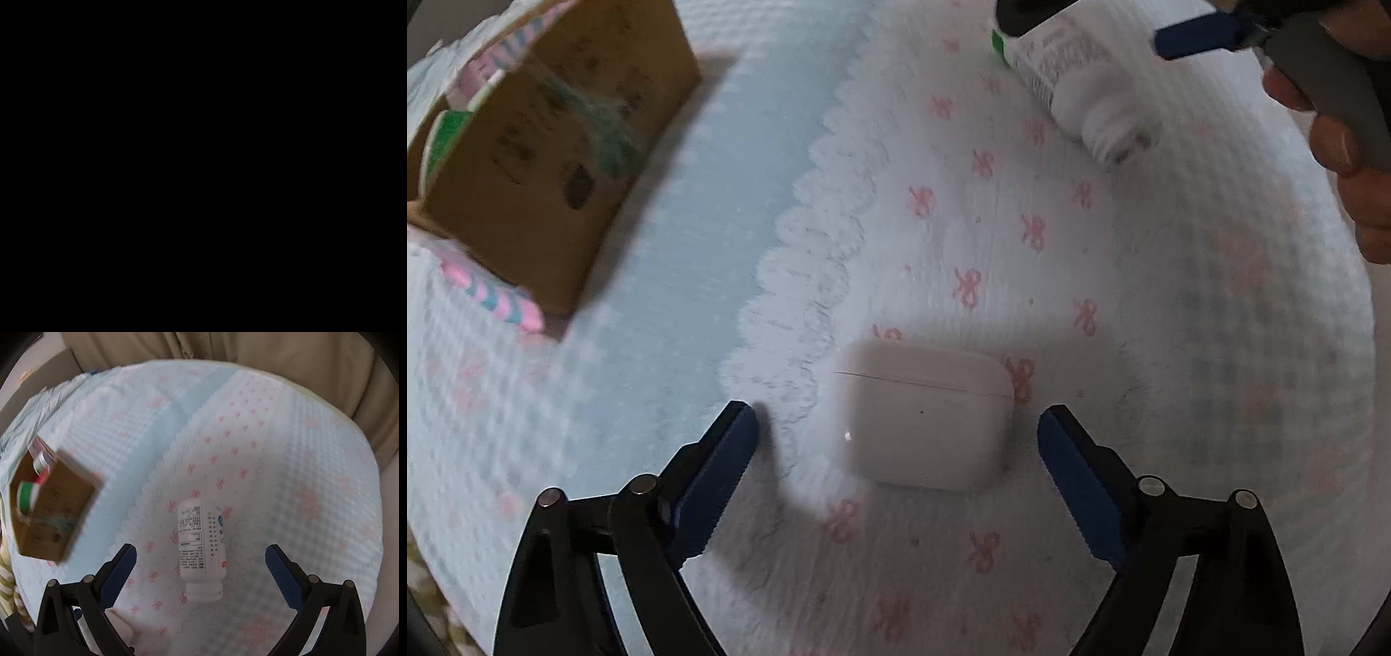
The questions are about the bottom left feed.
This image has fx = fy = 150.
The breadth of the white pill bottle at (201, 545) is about 4.4 cm.
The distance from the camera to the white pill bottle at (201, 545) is 13.2 cm.
